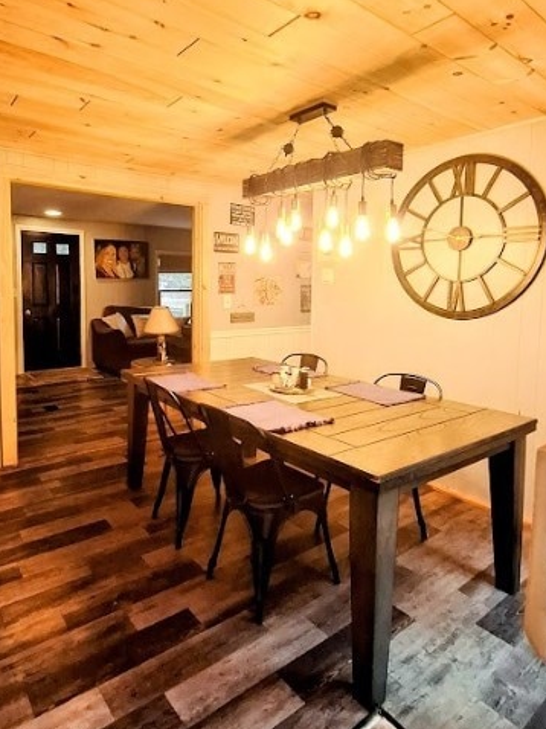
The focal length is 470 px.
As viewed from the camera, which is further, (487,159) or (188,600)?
(487,159)

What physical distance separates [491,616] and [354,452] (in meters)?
1.03

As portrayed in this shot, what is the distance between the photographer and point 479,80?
204cm

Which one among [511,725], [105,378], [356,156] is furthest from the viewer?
[105,378]

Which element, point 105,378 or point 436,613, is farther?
point 105,378

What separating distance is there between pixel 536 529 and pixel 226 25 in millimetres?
1756

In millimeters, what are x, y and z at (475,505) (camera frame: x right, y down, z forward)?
(1289, 880, 3134)

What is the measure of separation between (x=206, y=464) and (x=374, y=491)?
1.10 metres

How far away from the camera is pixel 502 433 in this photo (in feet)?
6.56

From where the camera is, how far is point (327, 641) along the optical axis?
1.93m

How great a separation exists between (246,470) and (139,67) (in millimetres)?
1902

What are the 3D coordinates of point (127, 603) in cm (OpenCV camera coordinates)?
(-64, 101, 210)

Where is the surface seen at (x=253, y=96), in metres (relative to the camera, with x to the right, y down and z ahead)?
(-0.10, -1.33, 2.18)

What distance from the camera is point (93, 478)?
3392 millimetres

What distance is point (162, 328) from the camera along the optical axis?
3.79m

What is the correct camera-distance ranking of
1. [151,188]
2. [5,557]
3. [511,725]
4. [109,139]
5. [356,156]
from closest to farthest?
[511,725] < [356,156] < [5,557] < [109,139] < [151,188]

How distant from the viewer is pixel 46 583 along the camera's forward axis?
2235mm

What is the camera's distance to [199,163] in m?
3.48

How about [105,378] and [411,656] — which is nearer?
[411,656]

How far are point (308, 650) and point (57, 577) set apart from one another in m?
1.22

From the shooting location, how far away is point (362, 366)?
379 centimetres

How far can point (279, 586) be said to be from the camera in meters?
2.25

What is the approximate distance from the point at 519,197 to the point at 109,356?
5618 mm
